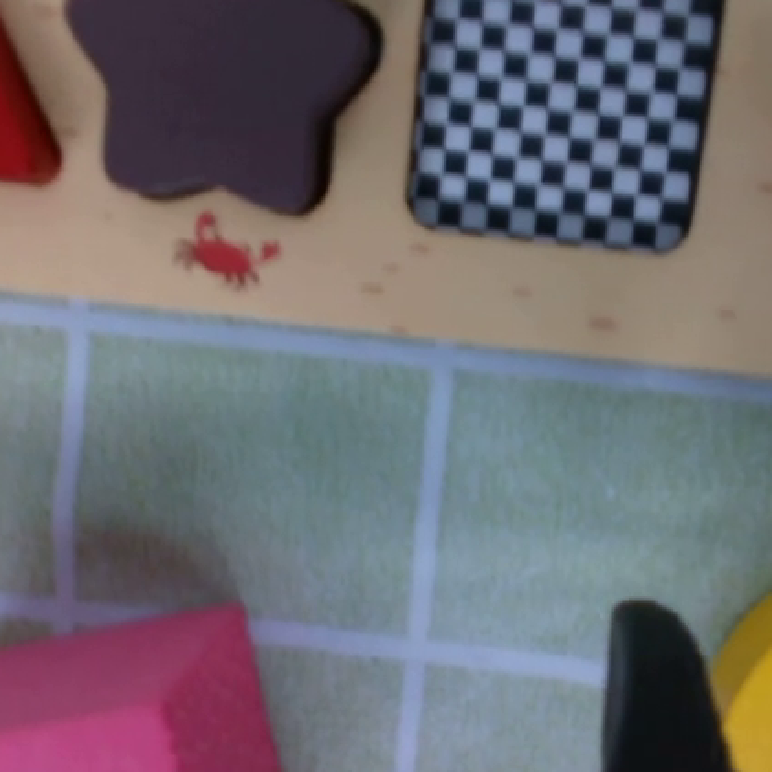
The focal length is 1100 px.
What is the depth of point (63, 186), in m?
0.143
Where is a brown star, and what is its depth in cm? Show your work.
Location: (230, 63)
Edges: (81, 45), (367, 77)
Apparent size = √((367 - 81)² + (77 - 45)²) = 288 px
True size ≈ 3.5 cm
Distance from the camera = focal length · true size / apparent size = 1100 · 3.5 / 288 = 13.4 cm
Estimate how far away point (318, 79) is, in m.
0.134
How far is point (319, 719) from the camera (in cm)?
16.1
